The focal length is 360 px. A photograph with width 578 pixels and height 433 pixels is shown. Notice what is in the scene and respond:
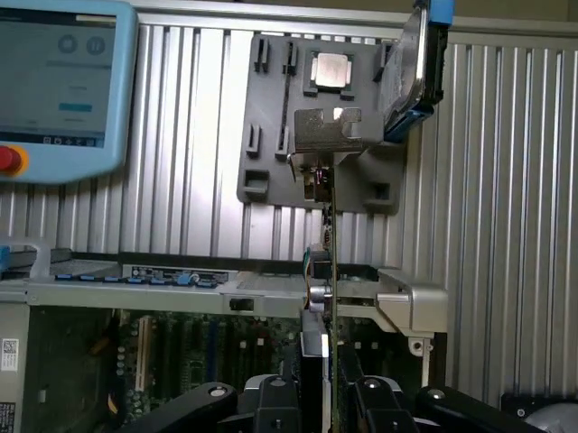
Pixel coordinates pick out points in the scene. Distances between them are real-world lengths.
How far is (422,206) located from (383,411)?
0.405m

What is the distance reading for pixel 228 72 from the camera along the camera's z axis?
1.521 feet

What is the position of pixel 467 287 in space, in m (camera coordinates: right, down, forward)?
(0.233, 0.087, 0.460)

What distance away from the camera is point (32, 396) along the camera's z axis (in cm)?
29.8

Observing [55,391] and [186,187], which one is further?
[186,187]

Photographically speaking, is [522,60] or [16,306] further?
[522,60]

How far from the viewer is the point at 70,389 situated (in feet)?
1.152

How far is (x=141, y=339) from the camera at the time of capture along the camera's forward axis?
0.420 m

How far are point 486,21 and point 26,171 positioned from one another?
611mm

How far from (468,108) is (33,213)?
581 millimetres

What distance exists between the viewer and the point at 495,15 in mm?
479

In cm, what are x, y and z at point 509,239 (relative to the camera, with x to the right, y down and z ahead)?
(29.0, 2.5, 46.1)

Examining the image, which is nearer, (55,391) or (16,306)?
(16,306)

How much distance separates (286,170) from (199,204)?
4.75 inches

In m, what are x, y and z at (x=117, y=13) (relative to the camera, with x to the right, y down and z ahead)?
(-0.205, -0.249, 0.423)

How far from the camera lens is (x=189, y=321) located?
43.4 cm

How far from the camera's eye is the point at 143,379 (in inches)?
16.45

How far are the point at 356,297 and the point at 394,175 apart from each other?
0.686 ft

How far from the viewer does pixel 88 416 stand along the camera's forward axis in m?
0.386

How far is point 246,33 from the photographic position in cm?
46.6

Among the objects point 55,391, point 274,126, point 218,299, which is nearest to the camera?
point 218,299

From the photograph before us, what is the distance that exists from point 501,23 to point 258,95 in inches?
13.34

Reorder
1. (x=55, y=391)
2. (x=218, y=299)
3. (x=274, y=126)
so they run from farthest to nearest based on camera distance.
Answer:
1. (x=274, y=126)
2. (x=55, y=391)
3. (x=218, y=299)
